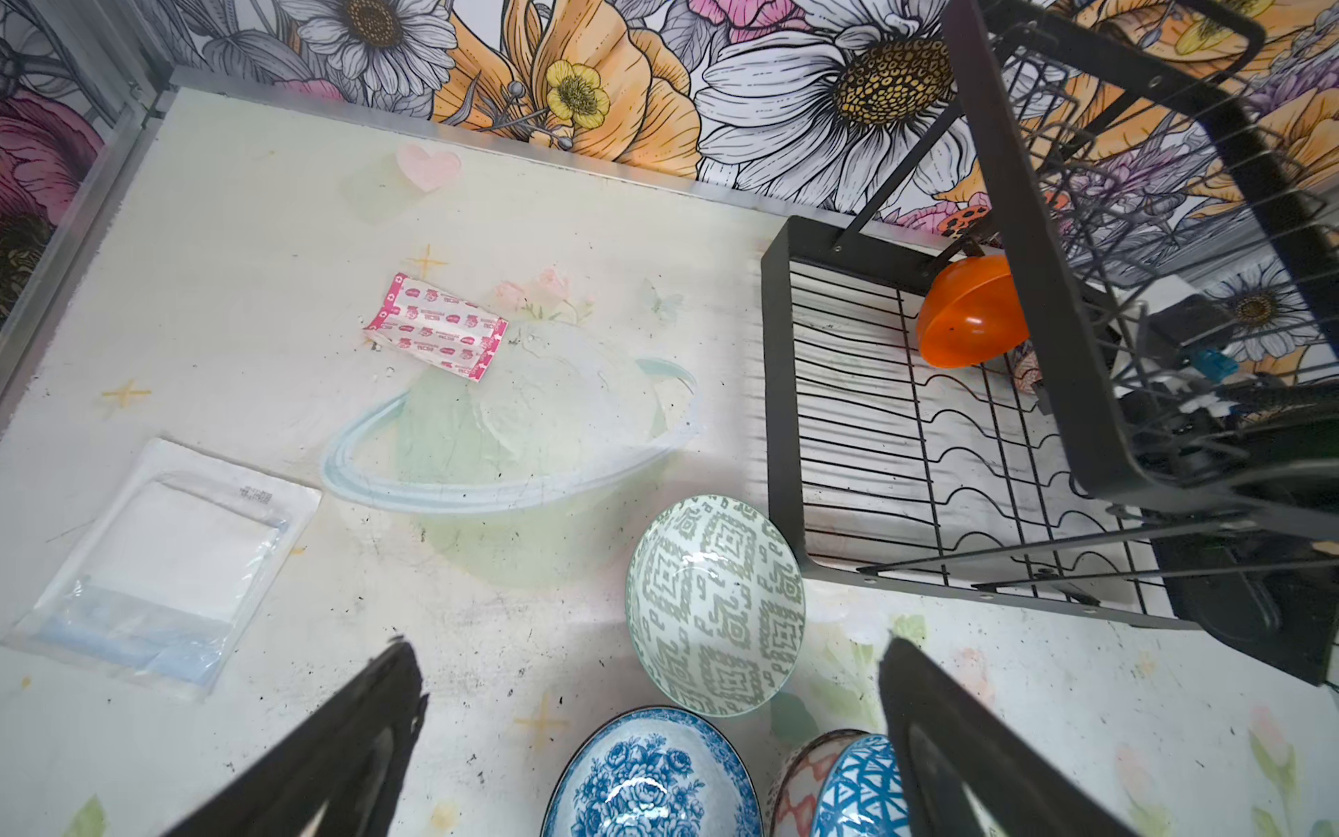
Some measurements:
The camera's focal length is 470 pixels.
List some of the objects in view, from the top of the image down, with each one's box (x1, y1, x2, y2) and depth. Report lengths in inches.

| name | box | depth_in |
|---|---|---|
| orange bowl | [916, 255, 1029, 368] | 16.7 |
| pink white packet | [365, 273, 508, 382] | 14.2 |
| clear plastic packet | [3, 439, 321, 699] | 10.3 |
| green patterned bowl | [626, 495, 805, 717] | 13.2 |
| blue patterned bowl | [541, 707, 763, 837] | 11.3 |
| red patterned bowl | [769, 729, 868, 837] | 9.7 |
| blue patterned bowl | [810, 734, 911, 837] | 9.5 |

